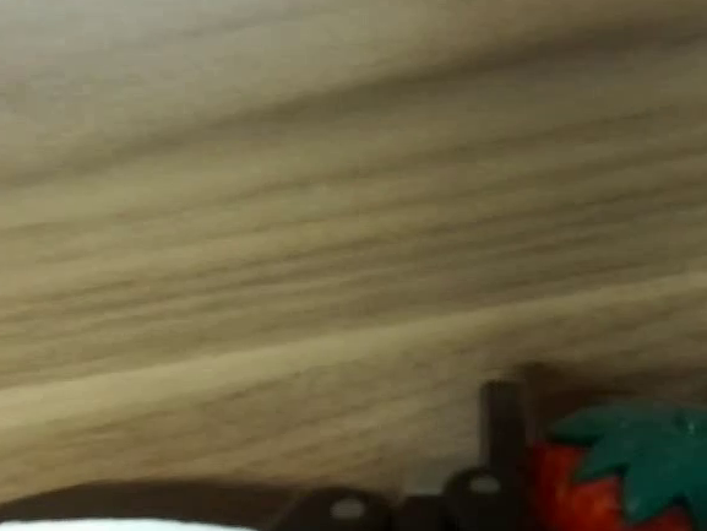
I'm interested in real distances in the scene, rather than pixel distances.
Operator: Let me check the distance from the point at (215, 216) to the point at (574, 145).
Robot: Straight line: 6.8 cm.
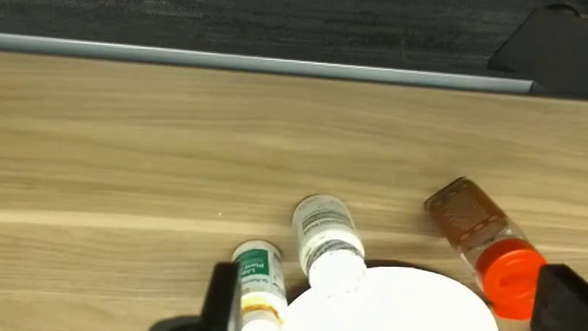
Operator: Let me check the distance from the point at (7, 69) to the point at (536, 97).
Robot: Straight line: 38.1 cm.
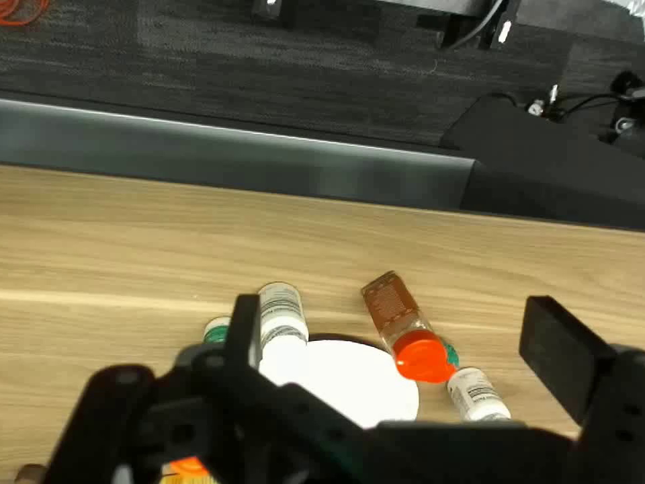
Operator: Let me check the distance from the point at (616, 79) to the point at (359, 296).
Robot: Straight line: 145.5 cm.
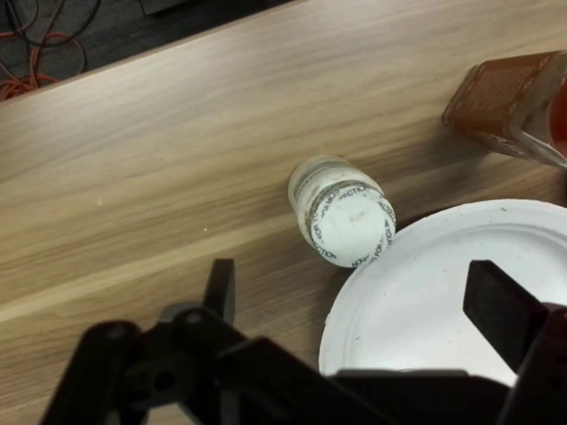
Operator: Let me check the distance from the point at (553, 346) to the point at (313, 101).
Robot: Straight line: 19.9 cm.
